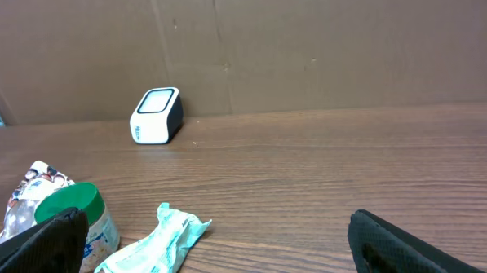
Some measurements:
Q: Which way would a fan aimed from the small jar at (80, 195) at the green packet at (154, 255) push the air, left or right as seen by the camera?
A: right
Q: Suppose the picture is rotated 270 degrees clockwise. Is the green packet at (154, 255) then in the bottom or top half?
A: bottom
Q: If a printer prints this photo starting from its top edge, which of the small jar at (80, 195) or the green packet at (154, 255) gets printed first?
A: the small jar
Q: Would it be wrong to say the gripper is to the left of the small jar at (80, 195) in the wrist camera image?
A: yes
